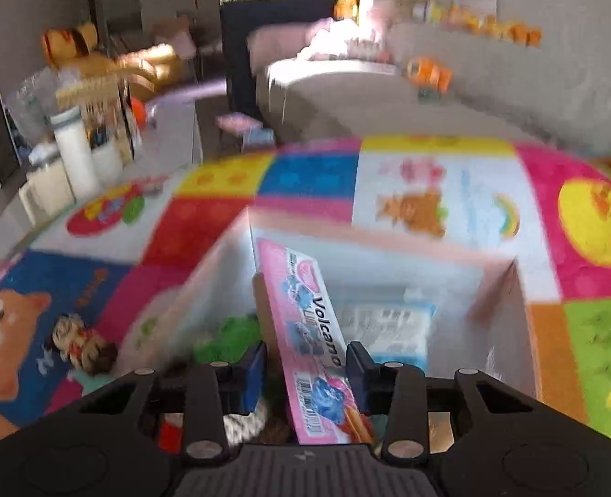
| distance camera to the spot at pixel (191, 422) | 6.2 cm. |
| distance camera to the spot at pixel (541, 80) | 79.8 cm. |
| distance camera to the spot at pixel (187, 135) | 93.3 cm. |
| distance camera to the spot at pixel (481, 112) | 99.1 cm. |
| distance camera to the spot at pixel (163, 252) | 30.7 cm. |
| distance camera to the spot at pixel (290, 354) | 13.2 cm. |
